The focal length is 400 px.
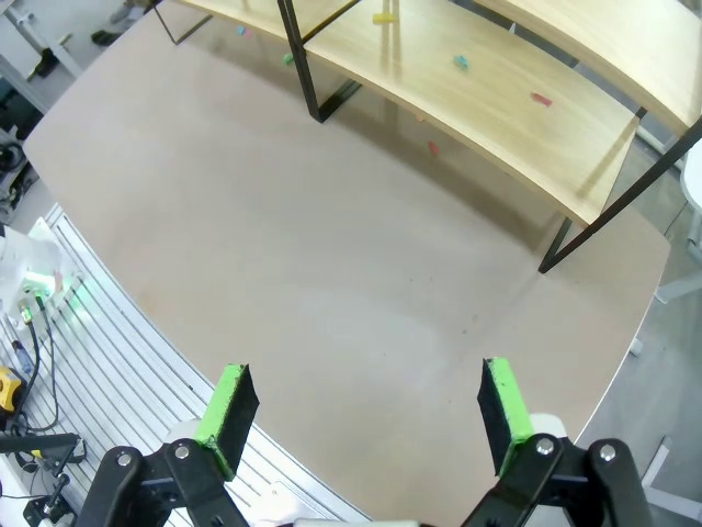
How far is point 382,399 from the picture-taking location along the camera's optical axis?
45.4 centimetres

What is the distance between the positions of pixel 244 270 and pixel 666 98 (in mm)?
484

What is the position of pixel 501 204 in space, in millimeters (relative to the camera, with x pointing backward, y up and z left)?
(-487, 85, -199)

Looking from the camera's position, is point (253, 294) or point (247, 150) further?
point (247, 150)

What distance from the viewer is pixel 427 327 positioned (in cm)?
46.6

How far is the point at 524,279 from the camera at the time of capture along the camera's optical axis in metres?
0.464

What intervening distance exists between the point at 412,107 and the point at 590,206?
0.194 metres

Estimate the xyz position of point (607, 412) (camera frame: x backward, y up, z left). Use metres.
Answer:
(-1.187, -0.531, -0.958)

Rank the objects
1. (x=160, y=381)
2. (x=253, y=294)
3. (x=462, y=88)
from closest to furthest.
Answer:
(x=462, y=88), (x=253, y=294), (x=160, y=381)

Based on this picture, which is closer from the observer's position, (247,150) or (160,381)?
(247,150)

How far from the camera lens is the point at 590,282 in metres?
0.451

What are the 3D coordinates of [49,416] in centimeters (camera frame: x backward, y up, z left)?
(-63.6, -31.7, 64.6)

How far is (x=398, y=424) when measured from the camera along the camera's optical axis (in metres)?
0.446

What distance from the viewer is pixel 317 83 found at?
557mm

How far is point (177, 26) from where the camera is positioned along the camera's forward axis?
63.2cm

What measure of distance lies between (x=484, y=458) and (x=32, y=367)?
899 millimetres

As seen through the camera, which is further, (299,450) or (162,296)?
(162,296)

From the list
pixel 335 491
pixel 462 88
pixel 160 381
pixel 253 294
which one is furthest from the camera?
pixel 160 381

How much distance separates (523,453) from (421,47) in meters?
0.400

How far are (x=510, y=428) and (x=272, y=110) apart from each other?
0.563 metres

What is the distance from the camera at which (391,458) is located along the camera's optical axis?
43.8 centimetres

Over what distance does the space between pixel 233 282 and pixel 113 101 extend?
0.457 m

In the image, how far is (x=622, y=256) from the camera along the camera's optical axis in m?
0.452
